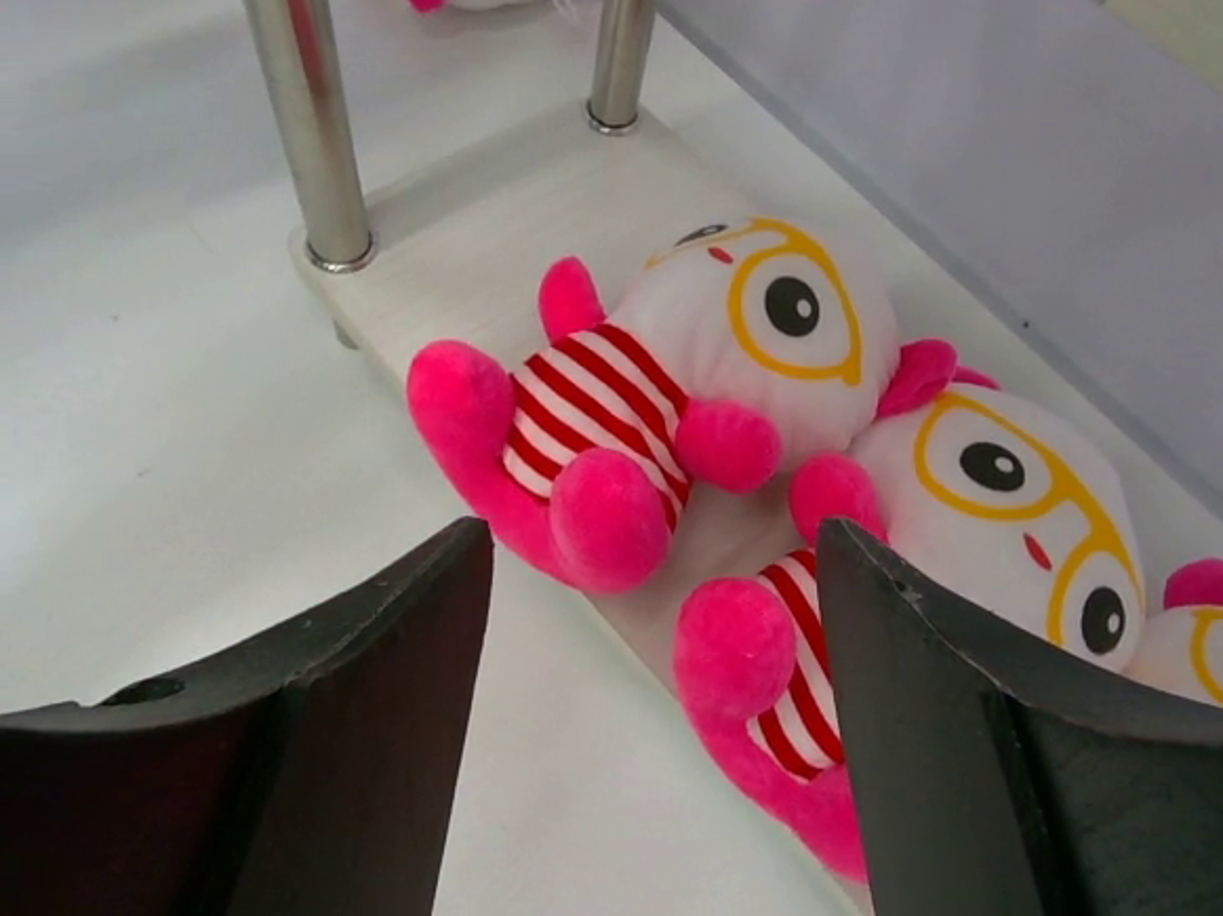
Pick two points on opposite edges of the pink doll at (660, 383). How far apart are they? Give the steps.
True size ≈ 16.8 cm
Opposite edges: (471, 506), (864, 252)
Apparent size = √((864 − 471)² + (506 − 252)²) = 468 px
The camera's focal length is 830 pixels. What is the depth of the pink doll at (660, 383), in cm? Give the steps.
Distance from the camera = focal length × true size / apparent size = 830 × 16.8 / 468 = 29.8 cm
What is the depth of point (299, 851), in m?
0.072
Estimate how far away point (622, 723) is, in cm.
35.2
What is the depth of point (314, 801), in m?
0.075
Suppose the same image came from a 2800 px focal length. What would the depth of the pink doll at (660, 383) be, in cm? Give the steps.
Distance from the camera = focal length × true size / apparent size = 2800 × 16.8 / 468 = 100.5 cm
